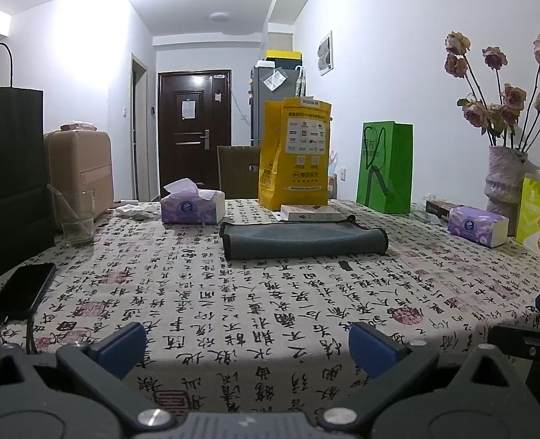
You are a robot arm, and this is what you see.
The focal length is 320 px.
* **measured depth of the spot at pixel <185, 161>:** 4.84 meters.
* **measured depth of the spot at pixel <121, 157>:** 3.15 meters.
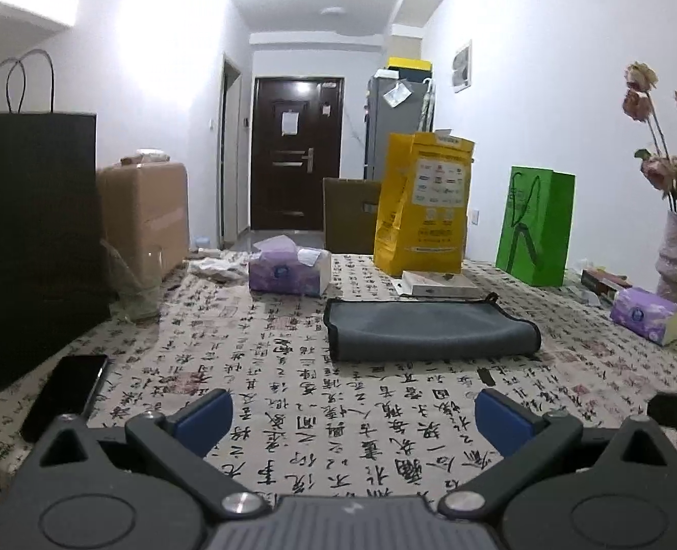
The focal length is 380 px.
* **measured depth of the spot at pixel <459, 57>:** 2.27 meters.
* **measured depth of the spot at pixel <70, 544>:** 0.04 meters.
